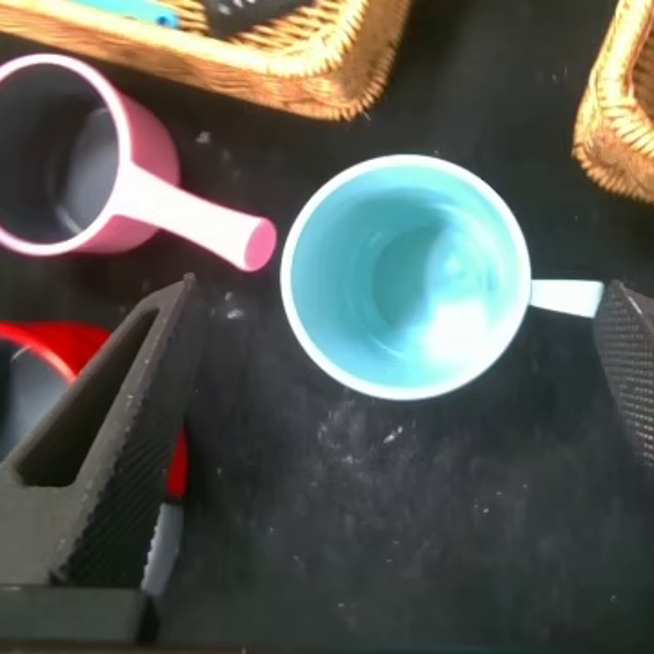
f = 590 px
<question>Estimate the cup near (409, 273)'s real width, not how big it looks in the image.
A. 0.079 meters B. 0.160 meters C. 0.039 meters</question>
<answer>A</answer>
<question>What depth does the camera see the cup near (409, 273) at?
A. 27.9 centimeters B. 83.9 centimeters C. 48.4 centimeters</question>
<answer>A</answer>
